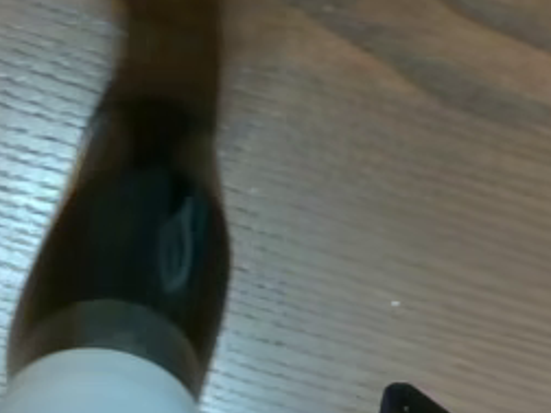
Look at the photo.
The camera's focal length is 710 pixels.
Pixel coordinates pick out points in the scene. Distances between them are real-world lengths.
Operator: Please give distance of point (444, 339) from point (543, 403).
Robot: 3.8 centimeters
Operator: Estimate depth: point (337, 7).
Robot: 16.8 centimeters
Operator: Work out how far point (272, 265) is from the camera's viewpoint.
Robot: 19.3 centimeters
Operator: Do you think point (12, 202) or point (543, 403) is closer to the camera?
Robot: point (12, 202)
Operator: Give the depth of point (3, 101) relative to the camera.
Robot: 16.6 centimeters
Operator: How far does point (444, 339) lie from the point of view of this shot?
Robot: 20.8 centimeters
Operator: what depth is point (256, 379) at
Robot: 20.6 centimeters
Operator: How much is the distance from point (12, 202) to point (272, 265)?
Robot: 7.1 centimeters
